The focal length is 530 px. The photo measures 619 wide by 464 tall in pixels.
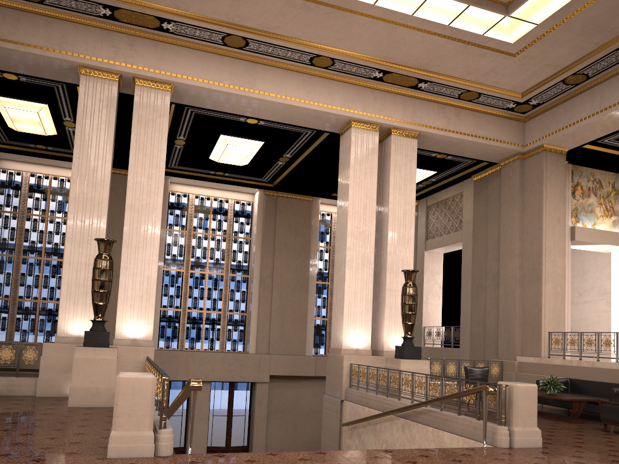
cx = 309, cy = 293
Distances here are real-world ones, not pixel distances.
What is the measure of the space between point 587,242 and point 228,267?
1112 centimetres

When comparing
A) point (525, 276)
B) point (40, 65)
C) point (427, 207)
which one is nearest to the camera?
point (40, 65)

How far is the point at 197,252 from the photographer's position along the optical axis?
18.2 m

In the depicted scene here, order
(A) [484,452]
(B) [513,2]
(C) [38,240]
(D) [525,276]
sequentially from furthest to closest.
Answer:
1. (C) [38,240]
2. (D) [525,276]
3. (B) [513,2]
4. (A) [484,452]

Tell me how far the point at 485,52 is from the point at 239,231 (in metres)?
10.3

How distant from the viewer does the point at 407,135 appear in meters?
12.8

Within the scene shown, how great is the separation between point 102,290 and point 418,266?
12067 mm

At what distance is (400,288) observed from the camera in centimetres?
1242

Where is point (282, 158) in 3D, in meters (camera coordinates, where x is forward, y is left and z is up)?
(15.61, 0.79, 3.95)

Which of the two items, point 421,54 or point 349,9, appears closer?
point 349,9

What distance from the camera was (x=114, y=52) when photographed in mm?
10470

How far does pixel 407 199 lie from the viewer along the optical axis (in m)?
12.6

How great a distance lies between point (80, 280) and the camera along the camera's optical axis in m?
10.1

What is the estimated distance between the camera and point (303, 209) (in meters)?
18.9

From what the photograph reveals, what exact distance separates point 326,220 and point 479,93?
8.31 metres

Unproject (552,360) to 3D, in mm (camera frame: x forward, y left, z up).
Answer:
(12148, -5550, -1549)

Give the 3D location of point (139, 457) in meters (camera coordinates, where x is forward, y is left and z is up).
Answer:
(5.30, 1.69, -1.63)

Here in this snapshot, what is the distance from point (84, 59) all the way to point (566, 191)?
12.1m

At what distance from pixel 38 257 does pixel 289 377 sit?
897 cm

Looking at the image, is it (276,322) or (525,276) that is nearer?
(525,276)

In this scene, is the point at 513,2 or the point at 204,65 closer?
the point at 513,2

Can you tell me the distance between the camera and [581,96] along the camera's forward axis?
12.1 metres

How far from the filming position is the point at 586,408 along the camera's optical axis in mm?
9969
